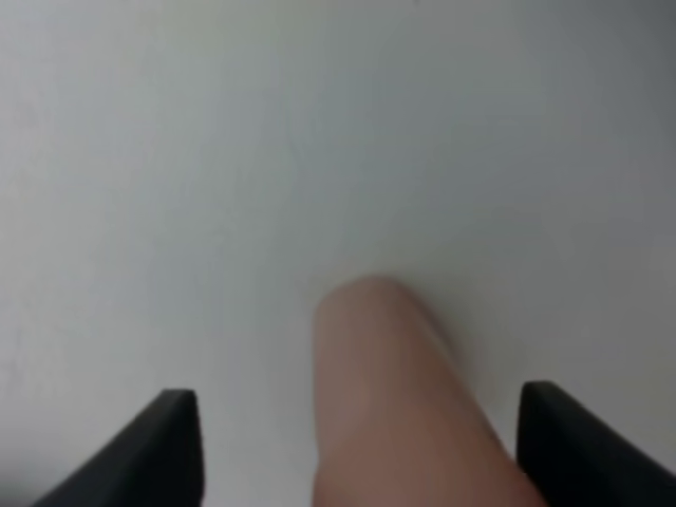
Measured from the camera, the spot at pixel 613,281 is 177 millimeters away.
Straight-line distance, the spot at pixel 97,109 to the spot at pixel 222,55: 32 millimeters.
The estimated depth of the spot at pixel 564,20 from the camera is 157 millimeters.
From where the picture was taken, the spot at pixel 493,349 is about 178 millimeters away.
